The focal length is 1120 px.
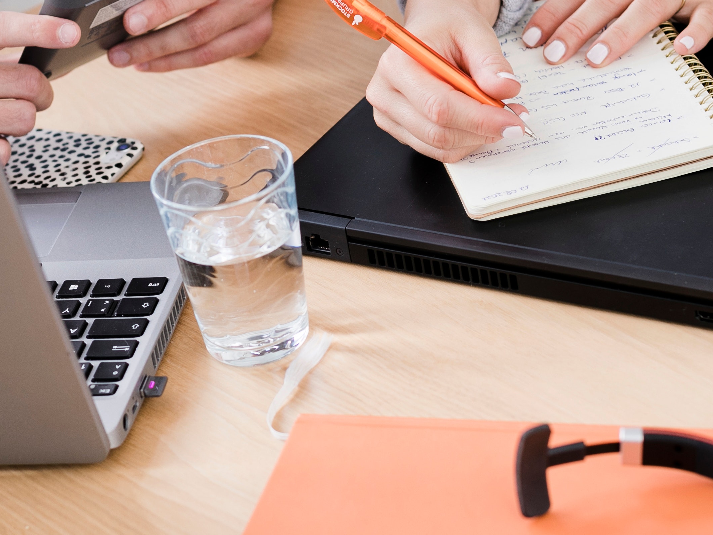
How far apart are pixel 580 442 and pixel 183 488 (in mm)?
217

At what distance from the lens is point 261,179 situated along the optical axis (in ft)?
2.26

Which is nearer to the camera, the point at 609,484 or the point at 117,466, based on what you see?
the point at 609,484

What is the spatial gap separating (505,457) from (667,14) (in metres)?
0.43

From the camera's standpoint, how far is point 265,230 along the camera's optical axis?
2.14ft

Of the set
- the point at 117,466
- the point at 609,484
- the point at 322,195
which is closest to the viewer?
the point at 609,484

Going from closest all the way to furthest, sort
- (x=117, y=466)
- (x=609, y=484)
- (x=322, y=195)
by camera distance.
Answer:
(x=609, y=484) → (x=117, y=466) → (x=322, y=195)

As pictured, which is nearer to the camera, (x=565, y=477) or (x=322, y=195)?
(x=565, y=477)

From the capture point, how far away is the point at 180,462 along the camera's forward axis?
624 mm

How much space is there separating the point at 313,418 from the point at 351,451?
0.12 feet

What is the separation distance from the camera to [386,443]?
58 cm

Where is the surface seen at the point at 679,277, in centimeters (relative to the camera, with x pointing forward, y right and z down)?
(63, 18, 0)

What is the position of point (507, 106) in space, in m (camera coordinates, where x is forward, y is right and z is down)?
(0.78, 0.11, -0.11)

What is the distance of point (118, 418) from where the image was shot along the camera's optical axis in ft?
2.08

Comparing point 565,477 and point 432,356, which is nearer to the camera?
point 565,477

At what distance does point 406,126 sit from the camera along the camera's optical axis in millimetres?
760

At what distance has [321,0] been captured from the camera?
3.59 ft

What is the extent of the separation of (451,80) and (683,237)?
0.19 metres

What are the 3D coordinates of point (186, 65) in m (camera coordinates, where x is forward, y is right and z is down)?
(1.00, -0.15, -0.18)

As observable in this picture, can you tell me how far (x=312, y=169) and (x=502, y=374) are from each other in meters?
0.23

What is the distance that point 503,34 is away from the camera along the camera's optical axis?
90 centimetres

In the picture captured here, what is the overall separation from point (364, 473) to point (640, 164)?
27 cm

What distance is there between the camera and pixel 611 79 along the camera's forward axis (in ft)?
2.62
